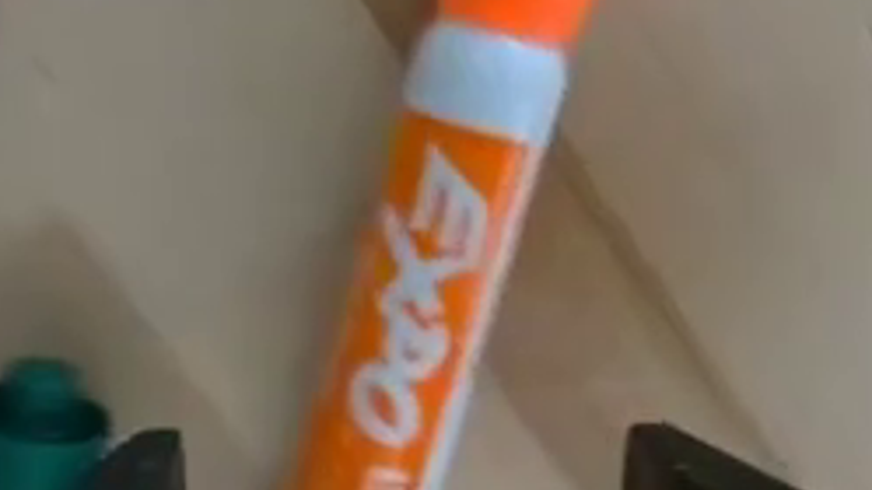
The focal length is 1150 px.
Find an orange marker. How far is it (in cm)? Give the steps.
Location: (439, 274)
Edge pixels: (361, 243), (502, 287)
Span in pixels = √((502 − 361)² + (287 − 243)²) = 148 px
Real span ≈ 1.6 cm
Depth = focal length × real span / span in pixels = 1150 × 1.6 / 148 = 12.4 cm
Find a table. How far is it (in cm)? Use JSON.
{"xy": [852, 372], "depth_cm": 14.5}
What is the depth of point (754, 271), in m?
0.141
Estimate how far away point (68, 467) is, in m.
0.132
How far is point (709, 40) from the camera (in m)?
0.134
